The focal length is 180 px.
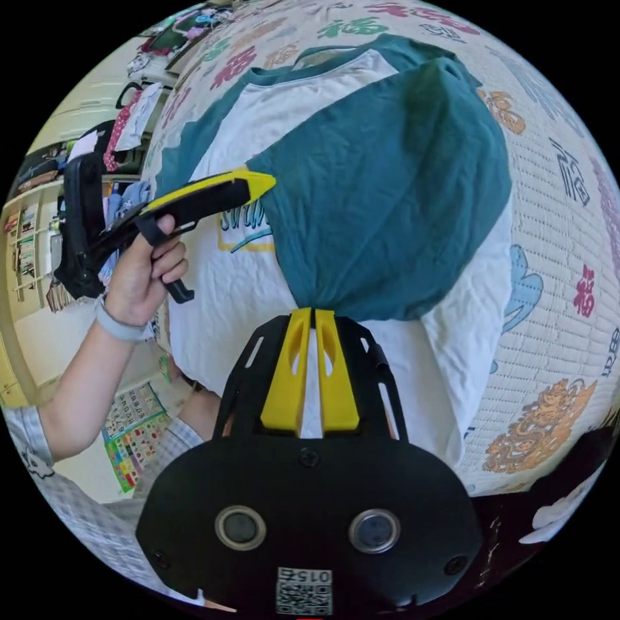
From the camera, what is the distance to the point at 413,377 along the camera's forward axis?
5.84 inches

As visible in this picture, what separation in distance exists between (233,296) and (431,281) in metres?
0.218

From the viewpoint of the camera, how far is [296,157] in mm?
147

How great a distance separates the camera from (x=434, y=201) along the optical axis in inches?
4.29

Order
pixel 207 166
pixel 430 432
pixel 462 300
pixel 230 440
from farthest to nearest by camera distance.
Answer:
pixel 207 166 > pixel 430 432 > pixel 462 300 > pixel 230 440

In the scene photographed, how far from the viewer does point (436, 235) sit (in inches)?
4.48

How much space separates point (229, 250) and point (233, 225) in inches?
1.25

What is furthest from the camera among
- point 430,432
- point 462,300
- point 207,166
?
point 207,166

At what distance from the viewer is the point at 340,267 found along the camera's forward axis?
0.507ft

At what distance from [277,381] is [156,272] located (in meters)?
0.175

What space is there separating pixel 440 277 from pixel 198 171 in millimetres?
362

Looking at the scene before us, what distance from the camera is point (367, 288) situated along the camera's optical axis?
14.8 centimetres

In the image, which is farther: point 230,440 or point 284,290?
point 284,290

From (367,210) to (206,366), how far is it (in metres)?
0.365

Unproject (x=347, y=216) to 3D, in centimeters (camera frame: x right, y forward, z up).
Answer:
(3.1, 14.3, 7.8)

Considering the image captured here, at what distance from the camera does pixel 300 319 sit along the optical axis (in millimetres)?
111

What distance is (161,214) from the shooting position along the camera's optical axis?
11.6cm

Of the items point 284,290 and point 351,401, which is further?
point 284,290

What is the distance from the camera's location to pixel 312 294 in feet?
0.569

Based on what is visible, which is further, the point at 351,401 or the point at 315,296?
the point at 315,296

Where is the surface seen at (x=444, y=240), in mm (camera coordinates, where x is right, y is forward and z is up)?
(100, 111, 52)

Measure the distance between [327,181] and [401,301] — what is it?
122 mm

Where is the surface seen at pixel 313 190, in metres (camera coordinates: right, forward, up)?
(0.003, 0.149, 0.109)
